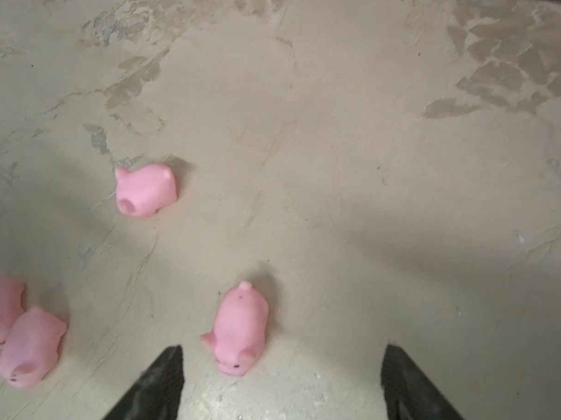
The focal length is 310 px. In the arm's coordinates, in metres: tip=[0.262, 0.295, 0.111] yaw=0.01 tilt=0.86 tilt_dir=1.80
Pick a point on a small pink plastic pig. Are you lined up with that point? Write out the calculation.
Small pink plastic pig: at (237, 335)
Going straight down, the gripper lands at: (319, 345)
Error right in the picture: about -0.041 m
Error up in the picture: about 0.005 m
Picture right, in the arm's axes = (cos(yaw), sin(yaw)) = (cos(0.01), sin(0.01)) = (1.000, 0.010)
Picture up, in the arm's axes = (-sin(yaw), cos(yaw)) = (-0.010, 1.000)
Move = error right * picture right + error up * picture up = -0.041 * (1.000, 0.010) + 0.005 * (-0.010, 1.000) = (-0.041, 0.005) m
Goal = tip + move = (0.262, 0.295) + (-0.041, 0.005) = (0.221, 0.300) m
Length of the move = sqrt((-0.041)^2 + 0.005^2) = 0.041 m
Lined up (within 0.02 m)? 0.041 >= 0.02, so no
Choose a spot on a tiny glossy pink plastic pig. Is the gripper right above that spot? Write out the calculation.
Tiny glossy pink plastic pig: at (26, 358)
Going straight down, the gripper lands at: (319, 345)
Error right in the picture: about -0.185 m
Error up in the picture: about -0.008 m
Picture right, in the arm's axes = (cos(yaw), sin(yaw)) = (cos(0.01), sin(0.01)) = (1.000, 0.010)
Picture up, in the arm's axes = (-sin(yaw), cos(yaw)) = (-0.010, 1.000)
Move = error right * picture right + error up * picture up = -0.185 * (1.000, 0.010) + (-0.008) * (-0.010, 1.000) = (-0.185, -0.010) m
Goal = tip + move = (0.262, 0.295) + (-0.185, -0.010) = (0.077, 0.285) m
Length of the move = sqrt((-0.185)^2 + (-0.010)^2) = 0.185 m
Lined up (within 0.02 m)? 0.185 >= 0.02, so no
